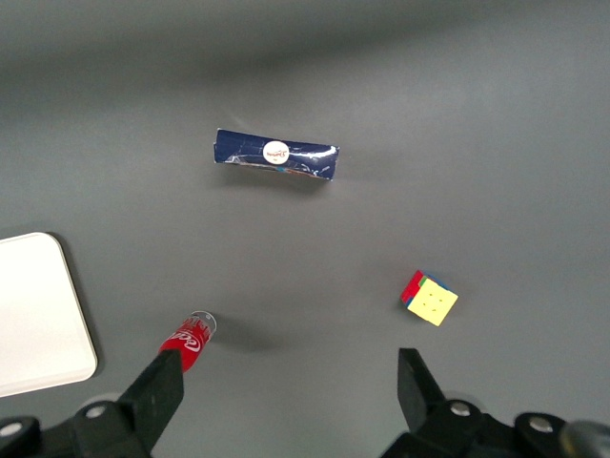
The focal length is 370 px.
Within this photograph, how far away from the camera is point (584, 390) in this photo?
2.065 ft

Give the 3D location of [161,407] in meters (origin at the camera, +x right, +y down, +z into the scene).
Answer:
(-0.050, 0.060, 0.122)

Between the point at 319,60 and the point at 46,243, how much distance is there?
1.759 feet

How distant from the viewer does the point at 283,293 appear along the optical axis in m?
0.613

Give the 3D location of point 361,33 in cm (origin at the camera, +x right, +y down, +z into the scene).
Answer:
(7.8, -29.4, 55.0)

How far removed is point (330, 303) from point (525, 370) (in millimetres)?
358

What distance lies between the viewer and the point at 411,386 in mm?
119

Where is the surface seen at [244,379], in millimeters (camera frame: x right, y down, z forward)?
(-114, 262, 638)

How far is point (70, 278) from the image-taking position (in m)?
0.612

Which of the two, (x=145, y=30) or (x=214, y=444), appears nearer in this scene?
(x=145, y=30)

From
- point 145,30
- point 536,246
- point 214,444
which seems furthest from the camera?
point 214,444

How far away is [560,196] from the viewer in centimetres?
58.0

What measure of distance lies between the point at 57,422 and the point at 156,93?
60.8cm

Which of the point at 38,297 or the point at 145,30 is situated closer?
the point at 145,30

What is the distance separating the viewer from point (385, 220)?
0.592 meters

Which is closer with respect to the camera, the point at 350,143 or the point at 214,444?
the point at 350,143

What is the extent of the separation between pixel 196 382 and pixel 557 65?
2.549ft

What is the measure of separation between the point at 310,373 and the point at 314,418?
0.284 feet

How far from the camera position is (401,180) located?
1.908 feet

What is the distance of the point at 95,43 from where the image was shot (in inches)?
22.00

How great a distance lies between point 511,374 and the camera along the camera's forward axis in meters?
0.627

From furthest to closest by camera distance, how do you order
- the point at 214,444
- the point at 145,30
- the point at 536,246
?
the point at 214,444
the point at 536,246
the point at 145,30

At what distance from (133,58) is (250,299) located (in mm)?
420
